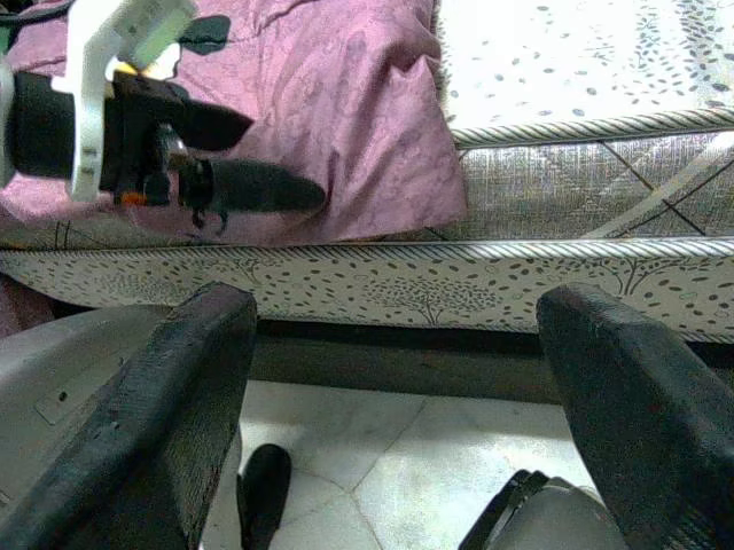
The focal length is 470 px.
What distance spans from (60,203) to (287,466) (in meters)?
0.454

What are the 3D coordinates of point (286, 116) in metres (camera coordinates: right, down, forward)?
(-0.048, -0.092, 0.277)

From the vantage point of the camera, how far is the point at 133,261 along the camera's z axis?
0.406 meters

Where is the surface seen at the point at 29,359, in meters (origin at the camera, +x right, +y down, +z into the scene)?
(-0.199, 0.051, 0.276)

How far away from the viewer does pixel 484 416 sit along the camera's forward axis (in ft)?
1.988

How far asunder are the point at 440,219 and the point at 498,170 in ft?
0.142

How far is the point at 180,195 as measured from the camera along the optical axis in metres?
0.234

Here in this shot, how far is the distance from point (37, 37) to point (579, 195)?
0.527m

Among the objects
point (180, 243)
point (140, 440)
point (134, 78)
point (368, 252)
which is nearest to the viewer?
point (140, 440)

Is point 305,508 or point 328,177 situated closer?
point 328,177

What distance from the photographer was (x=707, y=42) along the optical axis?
0.261 metres

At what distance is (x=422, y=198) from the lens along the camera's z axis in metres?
0.266

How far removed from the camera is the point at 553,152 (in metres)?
0.259

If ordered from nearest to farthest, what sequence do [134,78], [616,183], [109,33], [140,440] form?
[140,440]
[109,33]
[134,78]
[616,183]

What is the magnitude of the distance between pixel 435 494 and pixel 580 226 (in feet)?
1.417

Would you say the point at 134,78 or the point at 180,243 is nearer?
the point at 134,78

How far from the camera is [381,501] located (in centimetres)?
59.5

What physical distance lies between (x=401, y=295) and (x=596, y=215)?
158mm

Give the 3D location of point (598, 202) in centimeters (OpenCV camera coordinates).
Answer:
(13.1, -3.9, 26.5)

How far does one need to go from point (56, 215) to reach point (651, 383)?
1.152 feet

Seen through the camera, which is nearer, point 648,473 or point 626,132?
point 648,473

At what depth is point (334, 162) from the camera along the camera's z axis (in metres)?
0.272

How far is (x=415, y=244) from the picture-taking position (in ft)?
1.032
